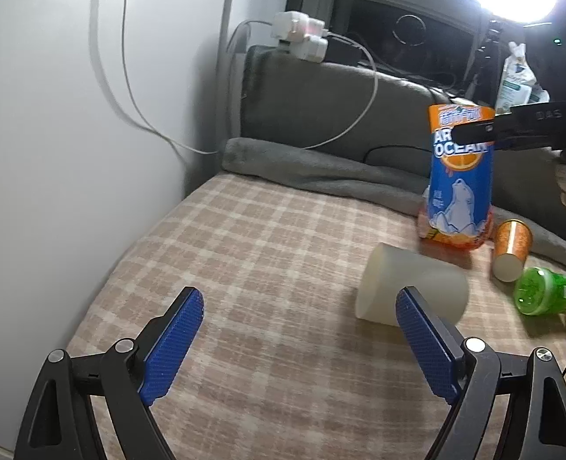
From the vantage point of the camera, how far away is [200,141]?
1.464ft

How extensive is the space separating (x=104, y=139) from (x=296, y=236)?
255mm

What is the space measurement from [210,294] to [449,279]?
0.728ft

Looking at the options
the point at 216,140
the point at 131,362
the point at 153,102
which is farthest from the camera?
the point at 216,140

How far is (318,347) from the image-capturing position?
21.6 cm

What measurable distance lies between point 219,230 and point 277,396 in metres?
0.204

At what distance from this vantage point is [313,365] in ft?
0.663

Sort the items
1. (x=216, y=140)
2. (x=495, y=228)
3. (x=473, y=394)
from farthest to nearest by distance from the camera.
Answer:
(x=216, y=140), (x=495, y=228), (x=473, y=394)

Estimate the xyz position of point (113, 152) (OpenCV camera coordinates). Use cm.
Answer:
(-19.7, -8.5, 25.8)

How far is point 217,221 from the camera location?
33.7cm

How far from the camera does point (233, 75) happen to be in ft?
1.305

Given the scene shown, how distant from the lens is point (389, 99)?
357 millimetres

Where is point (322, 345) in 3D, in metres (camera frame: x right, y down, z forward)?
(0.033, 0.100, 0.218)

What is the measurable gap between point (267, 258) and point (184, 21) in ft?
1.111

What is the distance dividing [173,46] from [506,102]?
2.256 ft

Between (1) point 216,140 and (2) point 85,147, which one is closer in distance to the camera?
(2) point 85,147

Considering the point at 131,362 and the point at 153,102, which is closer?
the point at 131,362

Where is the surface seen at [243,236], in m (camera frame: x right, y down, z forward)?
(-0.048, 0.007, 0.321)

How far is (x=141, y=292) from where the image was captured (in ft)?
0.771

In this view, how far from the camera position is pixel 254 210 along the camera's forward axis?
365 mm

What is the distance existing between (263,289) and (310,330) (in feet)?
0.205

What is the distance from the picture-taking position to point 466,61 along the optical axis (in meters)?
0.793

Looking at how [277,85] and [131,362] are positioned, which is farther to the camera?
[277,85]
